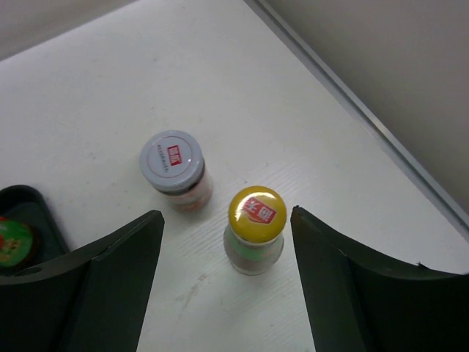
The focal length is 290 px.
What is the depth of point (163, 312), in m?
0.32
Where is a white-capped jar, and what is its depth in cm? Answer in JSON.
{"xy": [171, 159], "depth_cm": 28.0}
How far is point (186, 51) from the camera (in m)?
0.46
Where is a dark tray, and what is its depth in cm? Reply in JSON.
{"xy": [23, 205], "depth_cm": 36.6}
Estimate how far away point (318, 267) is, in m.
0.10
